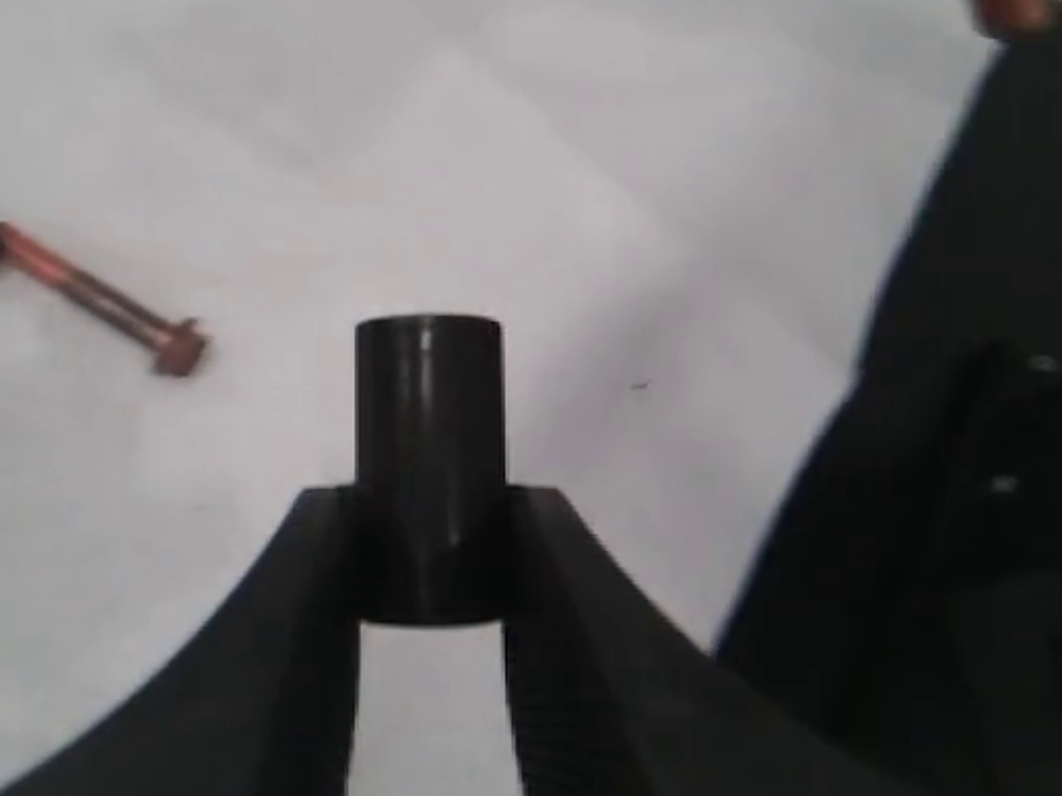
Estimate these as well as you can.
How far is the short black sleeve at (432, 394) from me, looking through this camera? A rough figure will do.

11 centimetres

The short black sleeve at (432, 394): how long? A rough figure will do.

3 centimetres

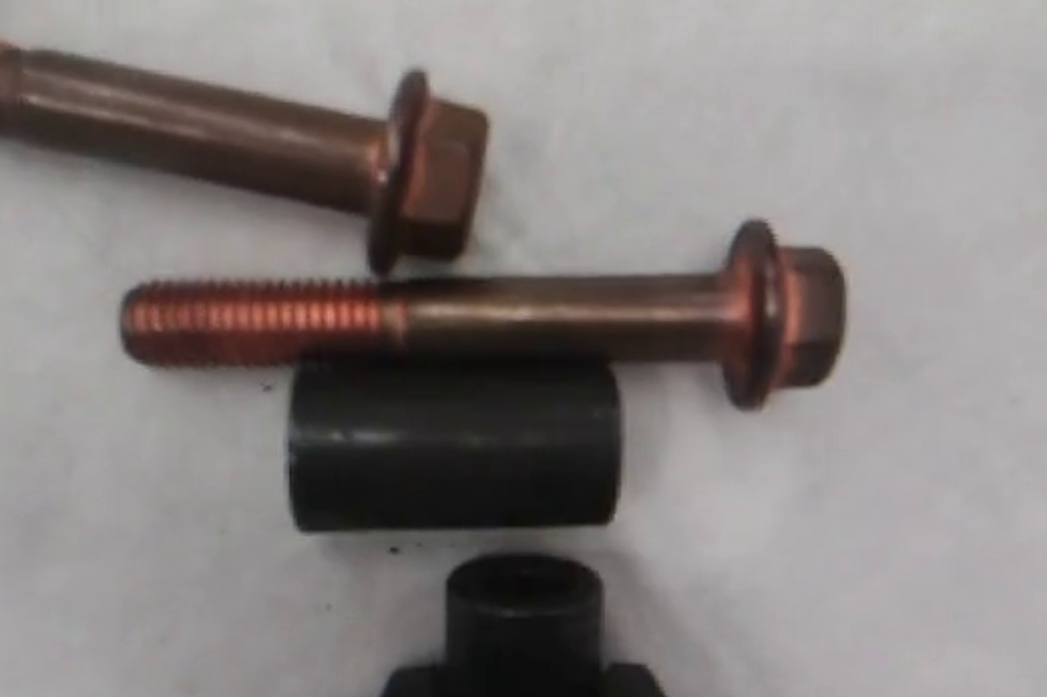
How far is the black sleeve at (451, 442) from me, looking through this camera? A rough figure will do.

10 centimetres

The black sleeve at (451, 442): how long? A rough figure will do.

3 centimetres

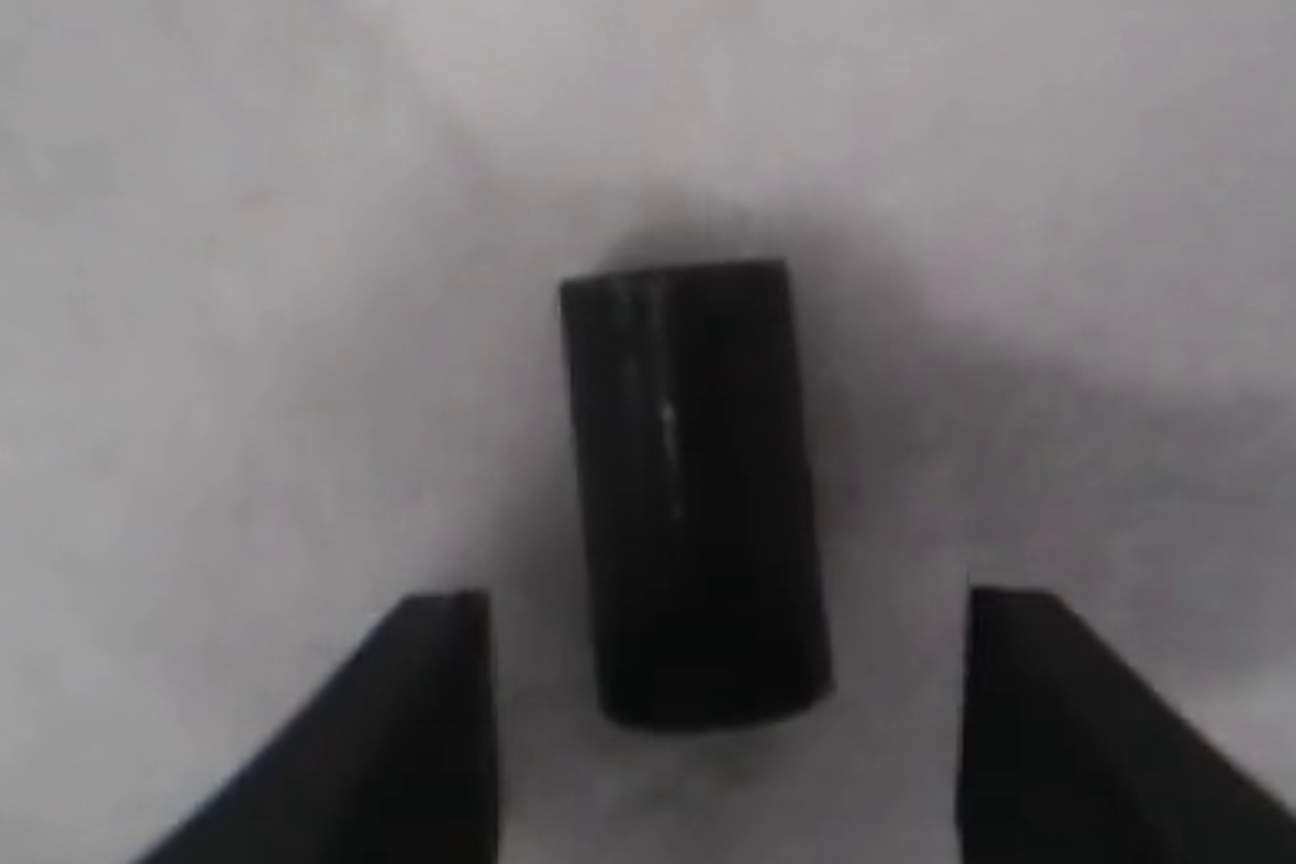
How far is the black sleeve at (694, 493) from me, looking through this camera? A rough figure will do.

11 centimetres

